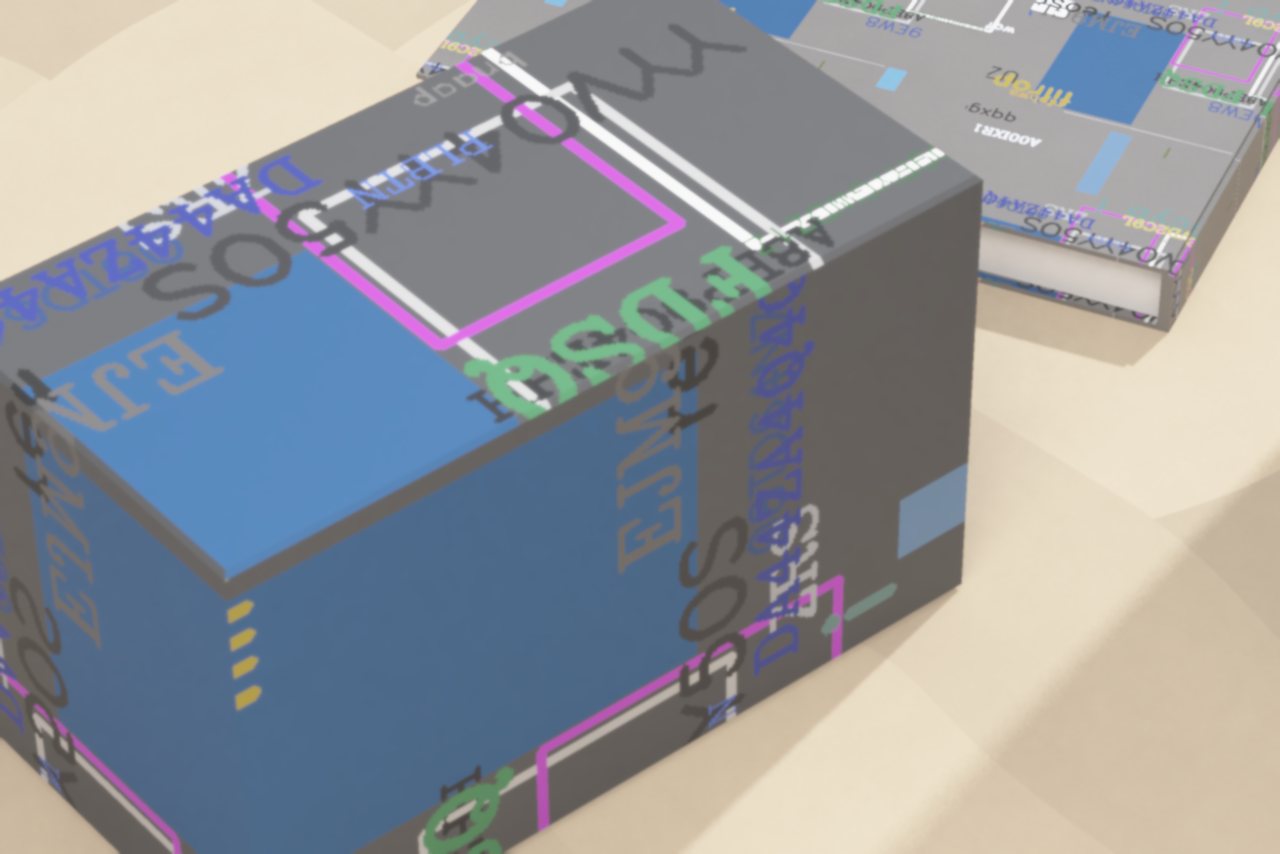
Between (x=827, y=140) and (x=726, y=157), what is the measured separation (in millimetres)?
15

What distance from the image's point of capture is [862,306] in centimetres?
60.2

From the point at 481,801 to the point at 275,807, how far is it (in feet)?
0.128

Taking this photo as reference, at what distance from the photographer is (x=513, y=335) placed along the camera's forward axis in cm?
57.9

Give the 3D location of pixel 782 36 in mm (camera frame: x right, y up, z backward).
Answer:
(24, 66, -742)

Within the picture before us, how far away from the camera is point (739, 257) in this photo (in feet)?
1.942

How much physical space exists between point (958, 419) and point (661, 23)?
2.81 inches

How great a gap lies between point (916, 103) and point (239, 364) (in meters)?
0.187

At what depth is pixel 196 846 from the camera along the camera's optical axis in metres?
0.589

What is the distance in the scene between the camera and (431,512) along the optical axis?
564 mm

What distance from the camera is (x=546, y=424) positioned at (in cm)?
57.0

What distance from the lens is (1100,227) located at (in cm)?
70.1

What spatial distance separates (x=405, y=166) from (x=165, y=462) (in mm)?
69

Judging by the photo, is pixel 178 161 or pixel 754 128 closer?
pixel 754 128

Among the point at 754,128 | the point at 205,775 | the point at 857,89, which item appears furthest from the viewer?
the point at 857,89

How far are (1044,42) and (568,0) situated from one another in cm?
8.1

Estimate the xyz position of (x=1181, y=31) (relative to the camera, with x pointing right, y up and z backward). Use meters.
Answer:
(0.092, 0.067, -0.743)

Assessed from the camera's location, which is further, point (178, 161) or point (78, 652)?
point (178, 161)

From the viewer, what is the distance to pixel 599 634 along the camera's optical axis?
60.1 centimetres

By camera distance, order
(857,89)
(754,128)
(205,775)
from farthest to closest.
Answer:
(857,89)
(754,128)
(205,775)

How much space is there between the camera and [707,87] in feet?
2.040

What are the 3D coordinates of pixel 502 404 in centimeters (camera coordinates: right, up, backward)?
(-1.8, 0.3, -56.9)
